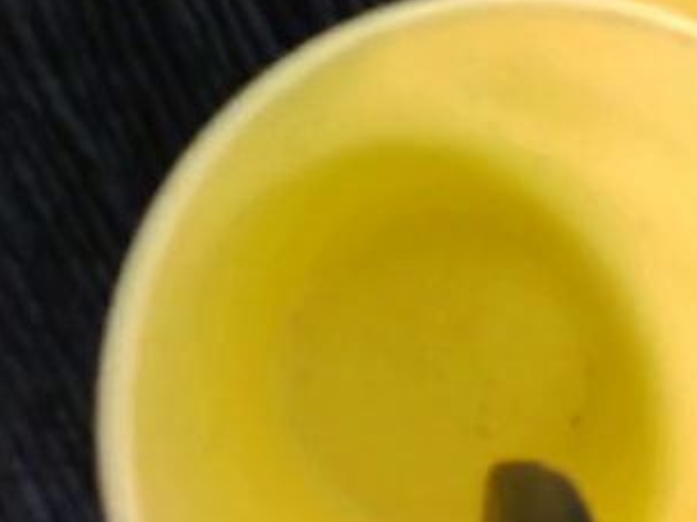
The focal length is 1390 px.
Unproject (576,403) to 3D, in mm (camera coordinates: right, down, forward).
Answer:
(35, 22, 221)

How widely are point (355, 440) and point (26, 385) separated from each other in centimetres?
5.6

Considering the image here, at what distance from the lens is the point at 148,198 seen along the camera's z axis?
24.0 centimetres

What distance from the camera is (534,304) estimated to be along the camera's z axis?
0.222 metres

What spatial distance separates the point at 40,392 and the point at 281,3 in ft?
0.260

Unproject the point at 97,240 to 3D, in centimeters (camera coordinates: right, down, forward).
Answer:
(-4.3, -0.3, 23.8)

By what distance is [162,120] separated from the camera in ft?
0.788

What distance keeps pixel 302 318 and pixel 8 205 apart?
0.057m

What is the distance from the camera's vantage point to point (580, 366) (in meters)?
0.221

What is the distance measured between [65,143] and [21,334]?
34 mm

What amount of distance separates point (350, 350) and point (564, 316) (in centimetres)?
3.4

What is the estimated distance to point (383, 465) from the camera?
0.730 feet

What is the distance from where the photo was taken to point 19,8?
239 mm

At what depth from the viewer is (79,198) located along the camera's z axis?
238mm

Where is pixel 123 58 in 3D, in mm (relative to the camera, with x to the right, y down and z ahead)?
(-39, -36, 240)

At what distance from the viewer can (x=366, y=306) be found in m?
0.224

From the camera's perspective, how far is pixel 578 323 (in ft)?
0.720
